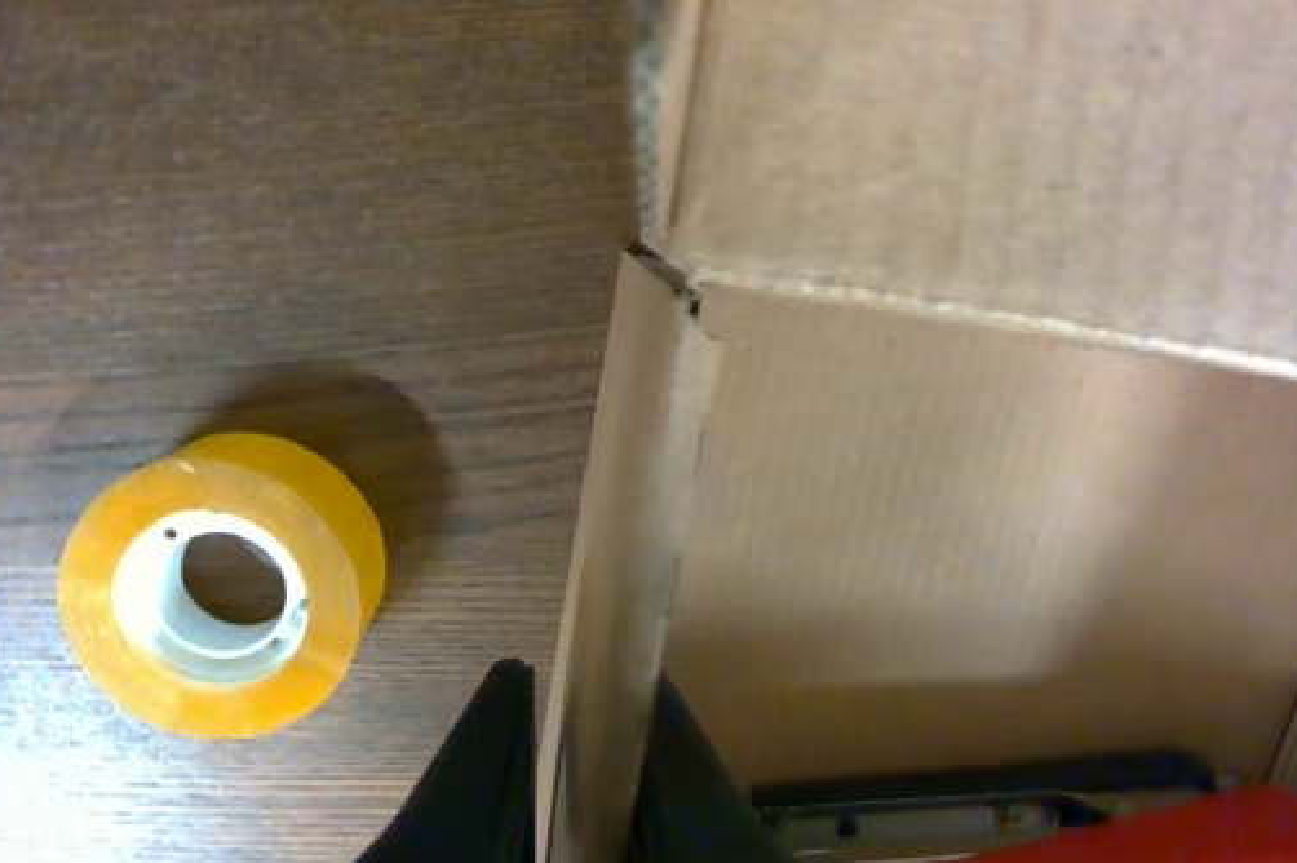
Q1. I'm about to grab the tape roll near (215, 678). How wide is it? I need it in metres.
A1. I'd put it at 0.059 metres.

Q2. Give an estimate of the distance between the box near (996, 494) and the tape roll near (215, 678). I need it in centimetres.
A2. Close to 15.0 centimetres.

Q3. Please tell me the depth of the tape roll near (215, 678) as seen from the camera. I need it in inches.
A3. About 6.1 inches.

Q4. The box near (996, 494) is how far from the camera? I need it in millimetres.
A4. It's roughly 158 millimetres from the lens.

